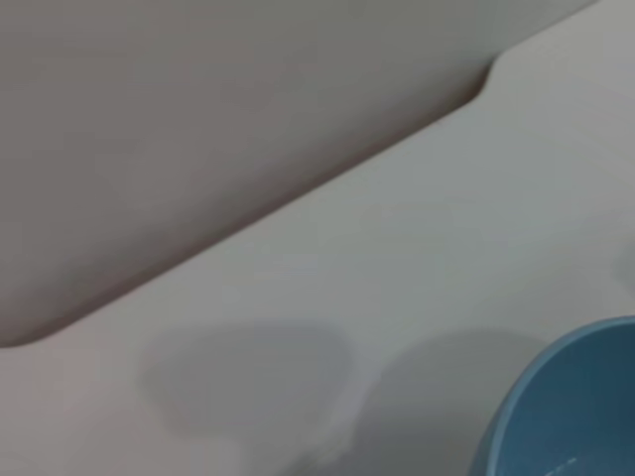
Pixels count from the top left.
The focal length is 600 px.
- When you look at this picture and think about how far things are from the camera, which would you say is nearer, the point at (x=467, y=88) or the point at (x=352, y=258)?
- The point at (x=352, y=258).
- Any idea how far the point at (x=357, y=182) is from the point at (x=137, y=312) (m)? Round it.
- About 0.15 m.
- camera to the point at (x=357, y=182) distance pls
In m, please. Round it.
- About 0.38 m.
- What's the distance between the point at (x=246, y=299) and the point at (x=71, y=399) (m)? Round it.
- About 0.10 m.
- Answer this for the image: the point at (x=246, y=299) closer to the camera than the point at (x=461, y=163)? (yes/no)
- Yes.
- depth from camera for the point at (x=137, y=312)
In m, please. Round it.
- About 0.33 m.
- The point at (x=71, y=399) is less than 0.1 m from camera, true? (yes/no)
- No.
